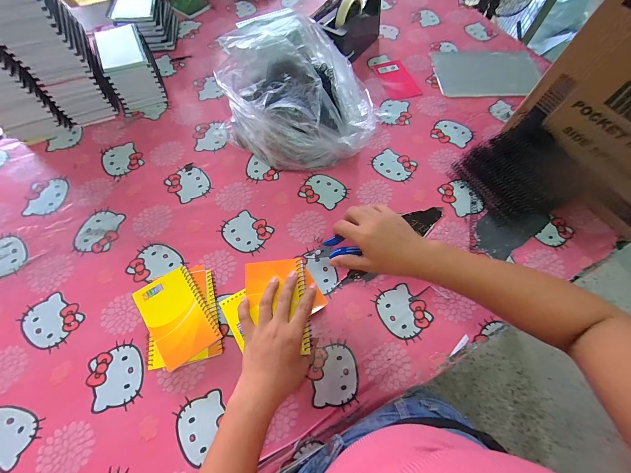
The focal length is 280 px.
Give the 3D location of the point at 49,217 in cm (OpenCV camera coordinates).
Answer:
(-47.9, -3.4, 50.3)

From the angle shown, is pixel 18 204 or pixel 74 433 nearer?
pixel 74 433

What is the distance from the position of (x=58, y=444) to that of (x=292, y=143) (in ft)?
1.777

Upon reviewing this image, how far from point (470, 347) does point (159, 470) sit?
454mm

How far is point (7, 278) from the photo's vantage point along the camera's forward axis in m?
0.459

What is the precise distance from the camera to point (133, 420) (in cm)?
37.2

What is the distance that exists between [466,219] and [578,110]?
0.248m

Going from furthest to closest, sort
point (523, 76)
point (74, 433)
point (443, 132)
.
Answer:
point (523, 76) → point (443, 132) → point (74, 433)

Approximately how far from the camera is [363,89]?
52.6 centimetres

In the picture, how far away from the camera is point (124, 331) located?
42.3 centimetres

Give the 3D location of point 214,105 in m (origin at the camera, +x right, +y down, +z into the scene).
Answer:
(-0.227, -0.297, 0.632)

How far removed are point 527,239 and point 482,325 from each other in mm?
192

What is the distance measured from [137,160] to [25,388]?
0.408 metres

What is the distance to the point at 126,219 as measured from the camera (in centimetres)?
50.3

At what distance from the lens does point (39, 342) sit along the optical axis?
413 mm

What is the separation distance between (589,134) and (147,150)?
811mm

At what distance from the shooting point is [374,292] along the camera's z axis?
0.455 m

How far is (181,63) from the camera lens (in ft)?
2.294

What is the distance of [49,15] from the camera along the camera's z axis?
441mm

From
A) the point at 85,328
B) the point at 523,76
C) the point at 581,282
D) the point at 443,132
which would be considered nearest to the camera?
the point at 85,328

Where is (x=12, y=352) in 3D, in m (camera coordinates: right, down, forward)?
(-0.440, 0.168, 0.406)

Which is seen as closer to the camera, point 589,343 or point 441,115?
point 589,343
